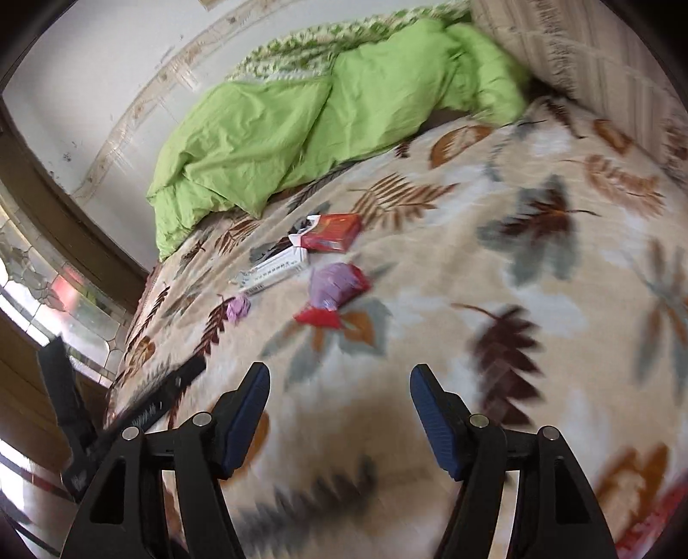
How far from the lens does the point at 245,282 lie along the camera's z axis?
365 millimetres

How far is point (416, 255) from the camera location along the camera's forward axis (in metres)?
0.27

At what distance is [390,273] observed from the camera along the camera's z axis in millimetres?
275

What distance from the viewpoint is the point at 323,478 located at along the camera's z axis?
0.568ft

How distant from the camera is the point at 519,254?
0.672ft

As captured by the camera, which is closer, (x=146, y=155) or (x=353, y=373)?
(x=353, y=373)

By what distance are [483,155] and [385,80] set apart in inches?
10.46

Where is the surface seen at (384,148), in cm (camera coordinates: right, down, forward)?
(9.1, -29.9, 46.8)

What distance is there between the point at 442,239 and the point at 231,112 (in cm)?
52.7

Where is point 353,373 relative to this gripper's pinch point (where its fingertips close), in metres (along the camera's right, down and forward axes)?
(0.012, 0.031, 0.096)

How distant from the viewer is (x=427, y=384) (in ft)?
0.33

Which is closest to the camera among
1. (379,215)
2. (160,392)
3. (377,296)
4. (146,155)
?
(160,392)

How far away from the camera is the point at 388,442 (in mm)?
172

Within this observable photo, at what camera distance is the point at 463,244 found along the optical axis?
0.808ft

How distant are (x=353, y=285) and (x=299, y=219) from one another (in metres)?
0.23

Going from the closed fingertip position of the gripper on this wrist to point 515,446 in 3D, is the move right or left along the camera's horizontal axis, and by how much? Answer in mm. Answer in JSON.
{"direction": "right", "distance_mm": 59}

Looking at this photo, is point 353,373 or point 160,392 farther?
point 353,373

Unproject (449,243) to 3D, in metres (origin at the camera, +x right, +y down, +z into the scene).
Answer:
(0.116, -0.056, 0.256)

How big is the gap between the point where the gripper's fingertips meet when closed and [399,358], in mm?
98

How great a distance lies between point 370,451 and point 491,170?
0.36 meters

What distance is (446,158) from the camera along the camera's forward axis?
13.91 inches

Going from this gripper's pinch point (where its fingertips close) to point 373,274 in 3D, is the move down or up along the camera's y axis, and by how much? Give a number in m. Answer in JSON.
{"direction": "up", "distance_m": 0.060}

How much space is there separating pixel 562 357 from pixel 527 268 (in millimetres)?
89

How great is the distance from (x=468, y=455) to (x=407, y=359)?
14.5 cm

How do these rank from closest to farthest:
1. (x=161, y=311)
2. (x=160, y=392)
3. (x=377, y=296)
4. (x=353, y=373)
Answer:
(x=160, y=392)
(x=353, y=373)
(x=377, y=296)
(x=161, y=311)

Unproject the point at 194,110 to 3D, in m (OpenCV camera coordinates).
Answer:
(-0.403, -0.518, 0.513)

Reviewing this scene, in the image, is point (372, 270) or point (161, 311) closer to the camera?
point (372, 270)
